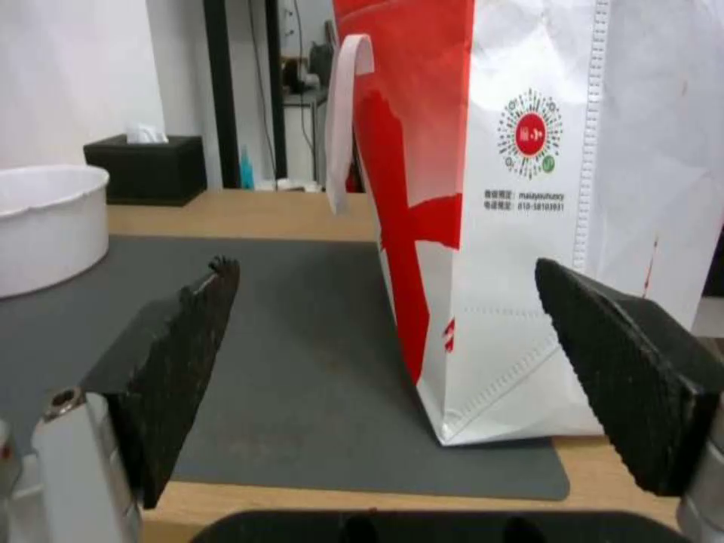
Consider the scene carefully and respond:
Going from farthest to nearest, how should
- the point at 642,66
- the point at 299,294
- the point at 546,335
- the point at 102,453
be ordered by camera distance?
1. the point at 299,294
2. the point at 546,335
3. the point at 642,66
4. the point at 102,453

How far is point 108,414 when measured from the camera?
0.231 feet

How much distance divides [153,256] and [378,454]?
0.47 meters

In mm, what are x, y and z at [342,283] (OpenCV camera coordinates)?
(-32, 12, 535)

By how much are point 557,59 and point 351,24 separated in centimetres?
15.6

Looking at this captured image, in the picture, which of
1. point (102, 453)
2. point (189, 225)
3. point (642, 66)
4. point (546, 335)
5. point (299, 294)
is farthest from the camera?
point (189, 225)

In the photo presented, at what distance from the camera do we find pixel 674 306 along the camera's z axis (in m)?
0.28

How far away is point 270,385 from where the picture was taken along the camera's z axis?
0.38 meters

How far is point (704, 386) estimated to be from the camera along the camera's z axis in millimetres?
72

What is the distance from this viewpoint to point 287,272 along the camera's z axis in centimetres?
56.0

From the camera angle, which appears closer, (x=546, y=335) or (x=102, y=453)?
(x=102, y=453)

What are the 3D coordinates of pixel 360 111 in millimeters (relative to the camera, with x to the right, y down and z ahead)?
(-3, -103, 312)

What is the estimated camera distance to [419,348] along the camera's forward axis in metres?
0.33

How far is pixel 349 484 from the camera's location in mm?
303

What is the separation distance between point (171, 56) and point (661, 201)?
0.98 meters

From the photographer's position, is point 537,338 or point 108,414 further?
point 537,338

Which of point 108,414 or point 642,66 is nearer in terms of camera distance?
point 108,414

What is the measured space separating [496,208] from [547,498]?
0.584ft

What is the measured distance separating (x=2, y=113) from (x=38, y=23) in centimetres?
20.4

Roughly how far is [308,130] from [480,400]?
185.0 centimetres

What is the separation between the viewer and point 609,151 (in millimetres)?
253

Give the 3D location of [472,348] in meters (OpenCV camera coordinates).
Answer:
(0.088, 0.046, 0.299)

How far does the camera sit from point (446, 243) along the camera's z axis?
0.909ft
